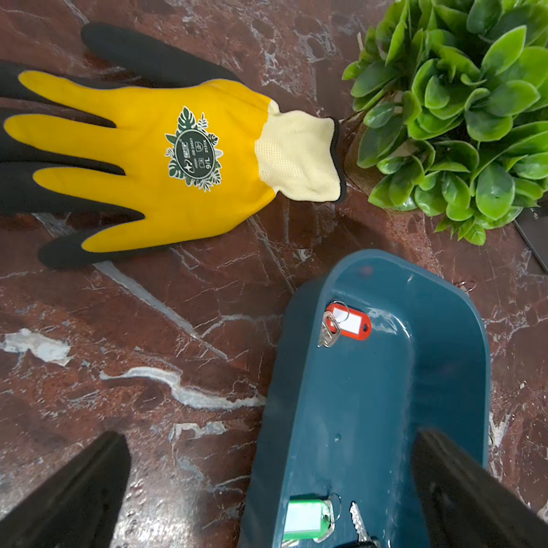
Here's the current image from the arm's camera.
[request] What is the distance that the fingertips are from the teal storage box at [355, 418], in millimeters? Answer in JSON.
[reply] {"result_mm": 181}
